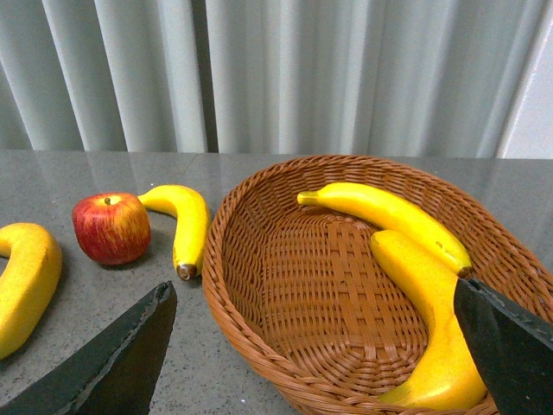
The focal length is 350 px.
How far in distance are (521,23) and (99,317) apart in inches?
27.72

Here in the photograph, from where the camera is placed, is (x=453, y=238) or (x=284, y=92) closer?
(x=453, y=238)

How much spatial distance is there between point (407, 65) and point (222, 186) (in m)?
0.384

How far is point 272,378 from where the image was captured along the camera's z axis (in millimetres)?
175

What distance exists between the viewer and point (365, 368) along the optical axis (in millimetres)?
244

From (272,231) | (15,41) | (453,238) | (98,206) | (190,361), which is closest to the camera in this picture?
(190,361)

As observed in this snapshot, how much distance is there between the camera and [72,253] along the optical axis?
37.5 cm

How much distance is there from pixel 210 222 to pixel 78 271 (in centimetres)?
14.3

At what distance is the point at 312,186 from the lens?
0.433 meters

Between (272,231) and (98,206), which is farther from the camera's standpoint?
(272,231)

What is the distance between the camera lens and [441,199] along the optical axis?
0.370m

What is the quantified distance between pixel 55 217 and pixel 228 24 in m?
0.388

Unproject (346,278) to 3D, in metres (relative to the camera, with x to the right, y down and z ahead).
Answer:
(0.065, 0.063, 0.323)

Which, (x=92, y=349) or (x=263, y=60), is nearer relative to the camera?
(x=92, y=349)

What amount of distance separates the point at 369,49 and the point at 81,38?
0.481 metres

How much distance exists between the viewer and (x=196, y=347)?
0.272 meters

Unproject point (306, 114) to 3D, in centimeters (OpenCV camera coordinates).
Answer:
(5.4, -18.1, 63.9)

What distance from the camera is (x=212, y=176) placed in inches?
21.74

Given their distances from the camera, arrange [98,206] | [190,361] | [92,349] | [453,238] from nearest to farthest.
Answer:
[92,349] < [190,361] < [453,238] < [98,206]

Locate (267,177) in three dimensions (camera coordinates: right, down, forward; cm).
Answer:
(-1.1, -3.9, 39.6)

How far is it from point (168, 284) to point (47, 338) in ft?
0.836

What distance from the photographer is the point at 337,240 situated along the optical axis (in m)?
0.373

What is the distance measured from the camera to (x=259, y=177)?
39.0 centimetres
